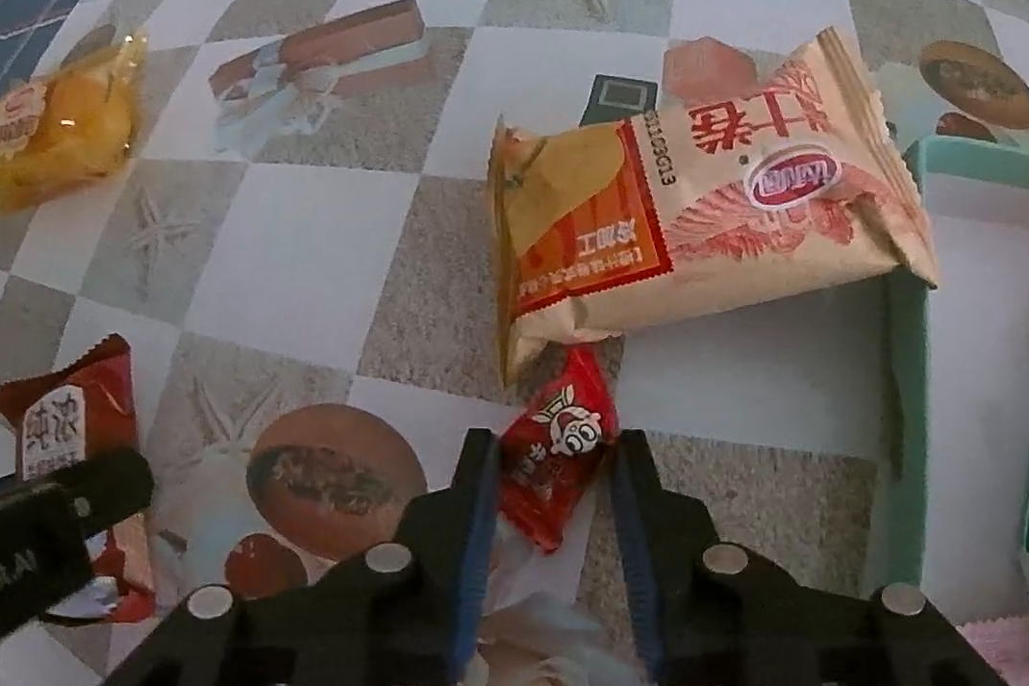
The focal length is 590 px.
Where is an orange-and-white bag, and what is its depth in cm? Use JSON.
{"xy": [775, 191], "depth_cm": 10.4}
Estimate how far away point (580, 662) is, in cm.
11.4
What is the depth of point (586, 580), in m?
0.121
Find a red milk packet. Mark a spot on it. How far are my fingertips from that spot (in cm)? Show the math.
Where the fingertips would meet: pixel (553, 453), depth ~ 12.9 cm
Red milk packet: pixel (556, 444), depth ~ 11.5 cm
Forward = object depth - fingertip depth = 11.5 - 12.9 = -1.4 cm
Right of the fingertips ~ 0.0 cm
Down from the fingertips ~ -0.6 cm
Distance = sqrt(forward**2 + right**2 + down**2) = sqrt((-1.4)**2 + 0.0**2 + (-0.6)**2) = 1.5 cm
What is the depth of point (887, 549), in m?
0.111
